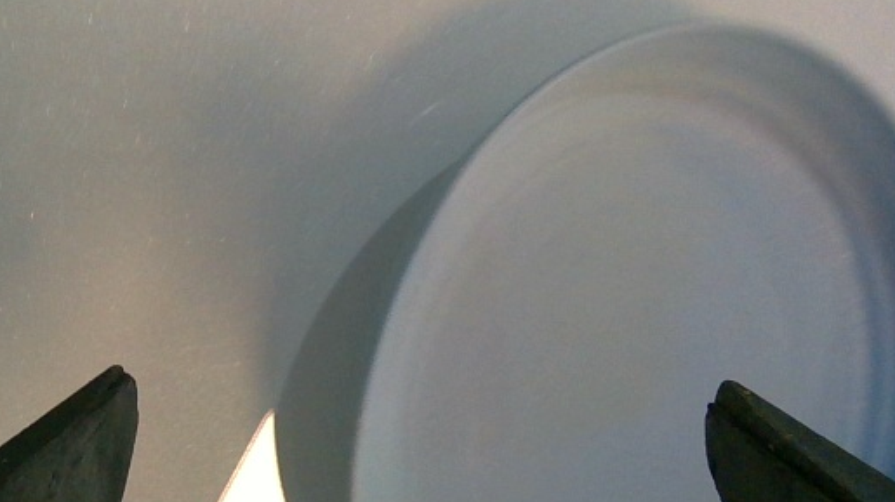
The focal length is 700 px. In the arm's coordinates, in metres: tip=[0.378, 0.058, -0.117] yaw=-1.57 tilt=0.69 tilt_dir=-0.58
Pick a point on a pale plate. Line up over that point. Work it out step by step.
Pale plate: at (636, 381)
Spot straight below the gripper: (287, 355)
Error right in the picture ≈ 0.097 m
Error up in the picture ≈ -0.009 m
Picture right, in the arm's axes = (cos(yaw), sin(yaw)) = (cos(-1.57), sin(-1.57)) = (0.001, -1.000)
Picture up, in the arm's axes = (-sin(yaw), cos(yaw)) = (1.000, 0.001)
Move = error right · picture right + error up · picture up = 0.097 · (0.001, -1.000) + (-0.009) · (1.000, 0.001) = (-0.009, -0.097) m
Target = tip + move = (0.378, 0.058) + (-0.009, -0.097) = (0.369, -0.039) m
Distance to move = √((-0.009)² + (-0.097)²) = 0.097 m
Lined up before the move (within 0.02 m)? 0.097 ≥ 0.02, so no
